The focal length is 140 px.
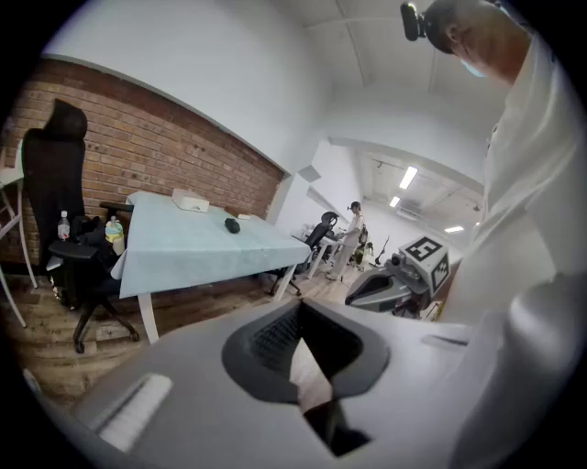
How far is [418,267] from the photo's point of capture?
0.174 m

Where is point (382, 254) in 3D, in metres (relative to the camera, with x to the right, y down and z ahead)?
(3.518, 0.849, 5.065)

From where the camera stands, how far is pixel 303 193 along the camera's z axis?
78.16 inches

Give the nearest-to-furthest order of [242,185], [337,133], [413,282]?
[413,282]
[242,185]
[337,133]

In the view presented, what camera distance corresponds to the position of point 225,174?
3.804 ft

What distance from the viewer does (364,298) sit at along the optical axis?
0.198 m

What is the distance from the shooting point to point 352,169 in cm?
346.7

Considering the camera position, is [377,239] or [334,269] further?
[377,239]

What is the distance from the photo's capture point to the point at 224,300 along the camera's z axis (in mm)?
1103

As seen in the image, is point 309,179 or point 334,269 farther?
point 334,269

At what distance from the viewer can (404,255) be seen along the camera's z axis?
8.40 inches

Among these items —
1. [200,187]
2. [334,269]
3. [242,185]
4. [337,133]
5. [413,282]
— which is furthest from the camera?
[334,269]

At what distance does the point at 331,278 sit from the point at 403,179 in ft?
9.898

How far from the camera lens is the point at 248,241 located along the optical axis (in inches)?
28.96

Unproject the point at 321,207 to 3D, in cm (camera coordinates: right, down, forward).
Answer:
(62.1, -62.4, 324.3)

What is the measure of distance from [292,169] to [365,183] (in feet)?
14.130

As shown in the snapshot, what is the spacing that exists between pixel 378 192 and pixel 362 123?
446.9cm

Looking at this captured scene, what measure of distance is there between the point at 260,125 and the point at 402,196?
206.97 inches

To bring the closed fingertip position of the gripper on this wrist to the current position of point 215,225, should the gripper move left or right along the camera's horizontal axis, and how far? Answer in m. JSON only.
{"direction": "left", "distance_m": 0.465}

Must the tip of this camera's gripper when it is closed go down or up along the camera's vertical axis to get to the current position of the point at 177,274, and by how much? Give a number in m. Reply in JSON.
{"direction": "down", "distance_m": 0.088}

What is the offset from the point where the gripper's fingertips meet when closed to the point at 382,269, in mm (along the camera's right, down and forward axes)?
(166, 20, 137)

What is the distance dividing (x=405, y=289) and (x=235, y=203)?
59.99 inches

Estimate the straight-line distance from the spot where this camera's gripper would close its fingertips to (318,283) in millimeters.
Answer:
2378

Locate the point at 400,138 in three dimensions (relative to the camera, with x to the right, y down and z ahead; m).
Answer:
(1.166, -1.058, 1.137)

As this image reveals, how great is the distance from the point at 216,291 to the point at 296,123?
2.029 metres

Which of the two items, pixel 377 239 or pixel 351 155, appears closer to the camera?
pixel 351 155

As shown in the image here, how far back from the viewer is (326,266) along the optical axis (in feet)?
11.341
